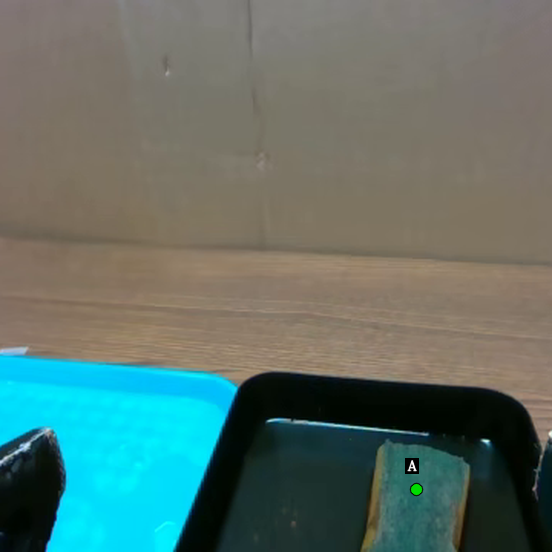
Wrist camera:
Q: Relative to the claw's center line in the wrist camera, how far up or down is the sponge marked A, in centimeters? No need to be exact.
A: 15 centimeters down
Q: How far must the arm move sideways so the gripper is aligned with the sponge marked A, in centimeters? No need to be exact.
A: 6 centimeters to the right
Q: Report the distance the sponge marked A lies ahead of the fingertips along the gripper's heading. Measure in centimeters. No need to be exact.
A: approximately 13 centimeters
